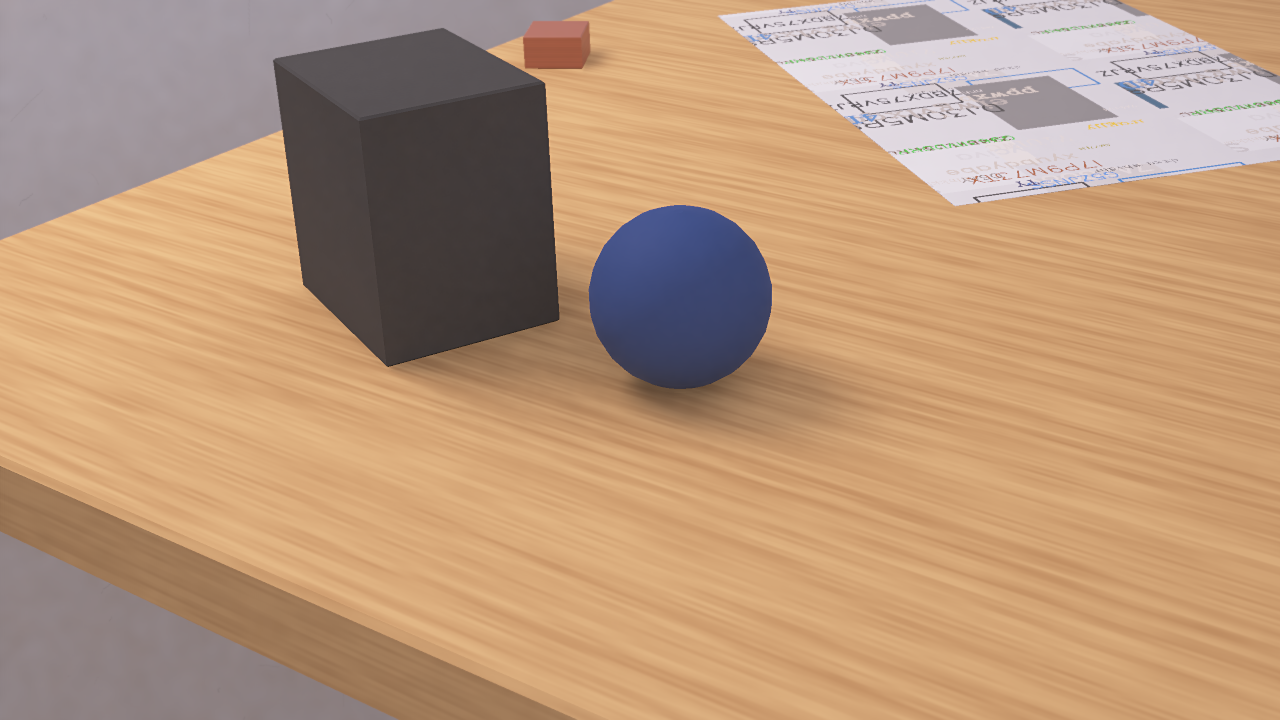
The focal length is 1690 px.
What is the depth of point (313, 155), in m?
0.561
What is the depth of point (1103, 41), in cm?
85.0
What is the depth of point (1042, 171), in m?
0.690
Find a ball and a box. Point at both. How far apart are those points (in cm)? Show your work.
Ball: at (680, 296), depth ≈ 49.6 cm
Box: at (420, 191), depth ≈ 53.3 cm
Offset in the image plane ≈ 8.8 cm
Depth offset = 53.3 - 49.6 = 3.7 cm
Total distance = √(offset in the image plane² + depth offset²) = √(8.8² + 3.7²) = 9.5 cm
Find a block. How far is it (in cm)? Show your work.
Position in the image: (556, 45)
Edges: (523, 44), (589, 44)
Size in pixels = 589 - 523 = 66 px
Real size ≈ 3.3 cm
Depth = focal length × real size / size in pixels = 1690 × 3.3 / 66 = 84.5 cm
